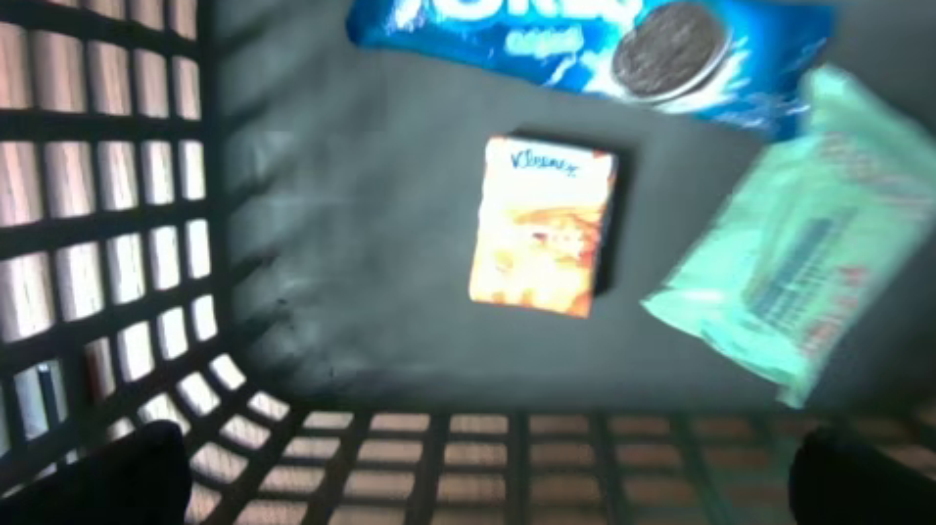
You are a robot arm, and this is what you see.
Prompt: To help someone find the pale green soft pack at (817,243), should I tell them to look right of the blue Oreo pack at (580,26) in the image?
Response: Yes.

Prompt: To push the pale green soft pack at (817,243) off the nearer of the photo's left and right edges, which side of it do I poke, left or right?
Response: Left.

